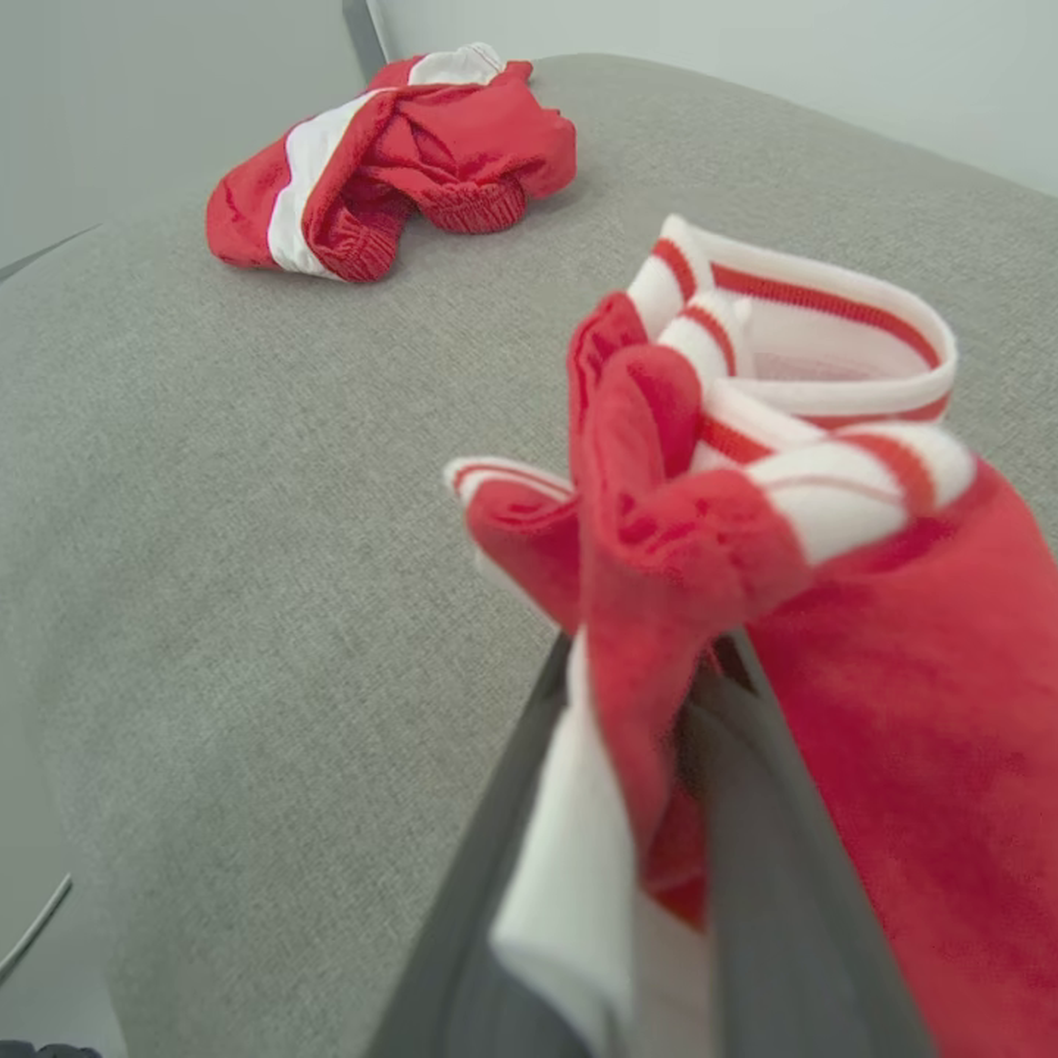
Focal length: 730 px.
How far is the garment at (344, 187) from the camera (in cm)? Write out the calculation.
Actual size ≈ 16.6 cm
Endpoints: (209, 244), (539, 107)
Size in pixels = √((539 − 209)² + (244 − 107)²) = 357 px
Distance = focal length × actual size / size in pixels = 730 × 16.6 / 357 = 33.9 cm
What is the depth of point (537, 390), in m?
0.27
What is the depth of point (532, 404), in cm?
26.1
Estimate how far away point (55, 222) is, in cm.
91.9
